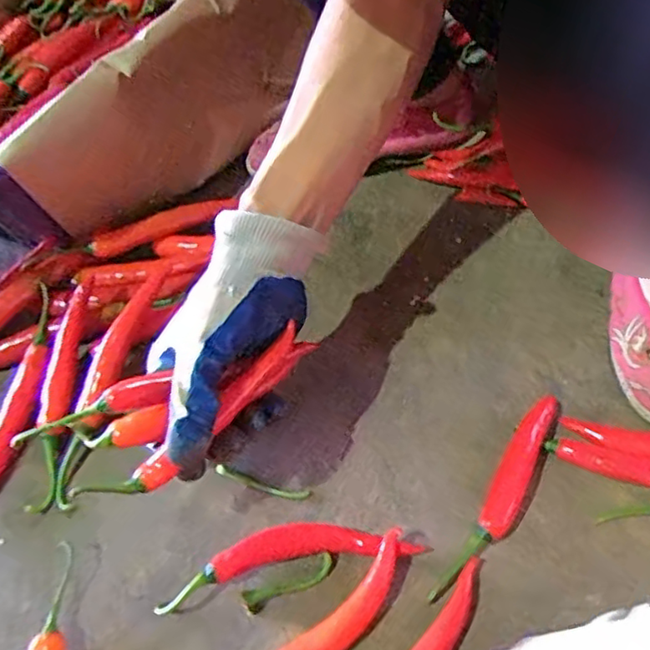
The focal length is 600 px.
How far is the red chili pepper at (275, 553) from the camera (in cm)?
36.9
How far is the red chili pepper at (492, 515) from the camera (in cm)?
38.0
